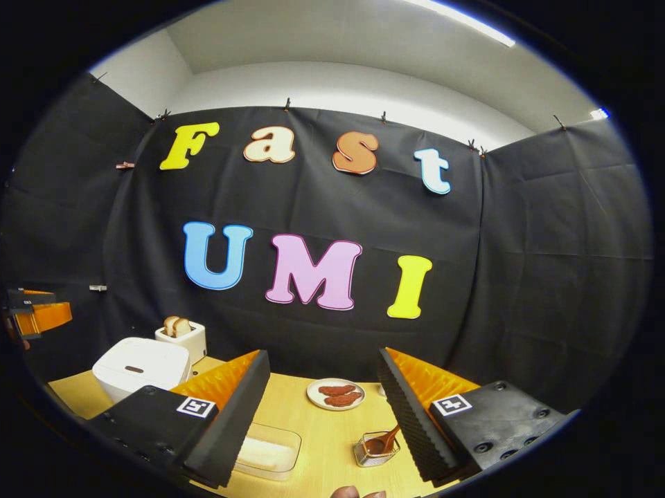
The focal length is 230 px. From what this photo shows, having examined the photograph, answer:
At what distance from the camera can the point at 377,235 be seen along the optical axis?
3.036ft

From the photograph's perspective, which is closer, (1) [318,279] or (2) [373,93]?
(1) [318,279]

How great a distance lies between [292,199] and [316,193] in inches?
4.20

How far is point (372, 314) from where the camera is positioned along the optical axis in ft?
2.90

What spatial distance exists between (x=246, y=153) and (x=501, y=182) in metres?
1.33

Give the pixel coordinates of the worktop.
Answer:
[322, 443]

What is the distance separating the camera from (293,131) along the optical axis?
3.127ft

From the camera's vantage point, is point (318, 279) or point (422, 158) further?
point (422, 158)

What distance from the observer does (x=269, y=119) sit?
37.47 inches

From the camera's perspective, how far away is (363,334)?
2.857 ft

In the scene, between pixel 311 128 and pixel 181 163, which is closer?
pixel 181 163

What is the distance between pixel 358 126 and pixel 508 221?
0.95 metres

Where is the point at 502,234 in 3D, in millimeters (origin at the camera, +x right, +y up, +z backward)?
(849, 86, -862)

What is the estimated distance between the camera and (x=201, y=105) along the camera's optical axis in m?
0.87

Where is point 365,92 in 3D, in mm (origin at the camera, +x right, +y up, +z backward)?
(252, 1277, -1193)

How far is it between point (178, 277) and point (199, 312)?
19.8 cm

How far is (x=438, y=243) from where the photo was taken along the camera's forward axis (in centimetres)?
95.9

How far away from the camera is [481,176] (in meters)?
1.05
